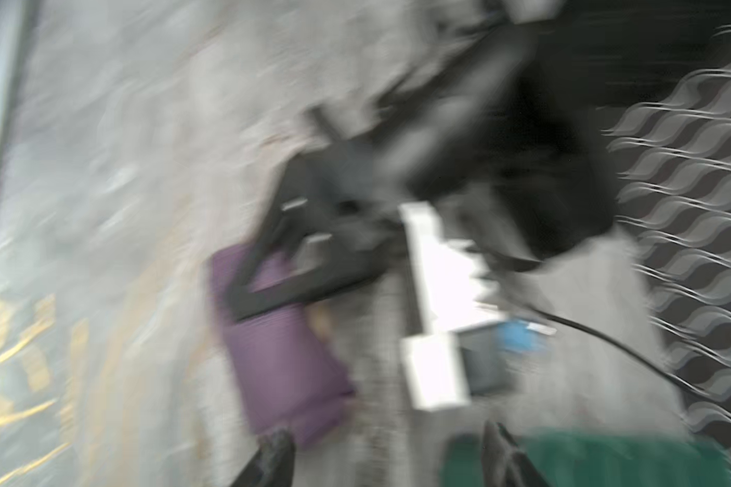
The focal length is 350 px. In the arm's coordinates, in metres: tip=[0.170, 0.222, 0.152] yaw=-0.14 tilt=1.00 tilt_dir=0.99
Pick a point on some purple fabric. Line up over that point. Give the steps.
Purple fabric: at (296, 386)
Going straight down, the gripper lands at: (256, 427)
Error right in the picture ≈ 0.010 m
Error up in the picture ≈ 0.019 m
Picture right, in the arm's axes = (cos(yaw), sin(yaw)) = (cos(-0.14), sin(-0.14)) = (0.990, -0.140)
Picture up, in the arm's axes = (-sin(yaw), cos(yaw)) = (0.140, 0.990)
Move = error right × picture right + error up × picture up = 0.010 × (0.990, -0.140) + 0.019 × (0.140, 0.990) = (0.013, 0.017) m
Target = tip + move = (0.170, 0.222) + (0.013, 0.017) = (0.183, 0.239) m
Distance to move = √(0.013² + 0.017²) = 0.021 m
Lined up before the move (within 0.02 m)? 0.021 ≥ 0.02, so no
